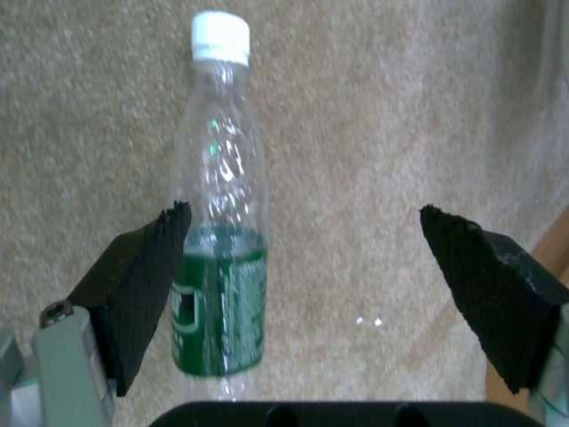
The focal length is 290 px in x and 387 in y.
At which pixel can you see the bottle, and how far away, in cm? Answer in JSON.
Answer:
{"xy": [222, 237], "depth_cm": 14.4}

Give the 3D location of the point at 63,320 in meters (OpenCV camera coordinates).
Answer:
(-0.052, 0.019, 0.067)

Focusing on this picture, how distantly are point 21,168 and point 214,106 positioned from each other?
3.70 inches

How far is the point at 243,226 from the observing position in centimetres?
15.0

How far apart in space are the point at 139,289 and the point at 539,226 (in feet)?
2.32

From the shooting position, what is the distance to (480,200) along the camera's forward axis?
405 millimetres

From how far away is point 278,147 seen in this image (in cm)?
20.9

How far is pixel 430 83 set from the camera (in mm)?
287

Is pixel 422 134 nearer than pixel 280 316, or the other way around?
pixel 280 316

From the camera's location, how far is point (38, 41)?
0.429 ft

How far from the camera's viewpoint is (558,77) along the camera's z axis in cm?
45.6

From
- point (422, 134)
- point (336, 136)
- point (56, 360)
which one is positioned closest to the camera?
point (56, 360)

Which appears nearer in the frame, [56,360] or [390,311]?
[56,360]

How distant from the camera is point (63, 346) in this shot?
63mm

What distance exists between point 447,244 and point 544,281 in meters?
0.03

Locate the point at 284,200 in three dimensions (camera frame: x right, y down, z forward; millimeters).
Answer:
(-1, -8, 221)

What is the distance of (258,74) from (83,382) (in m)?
0.16

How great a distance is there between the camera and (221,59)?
5.97 inches
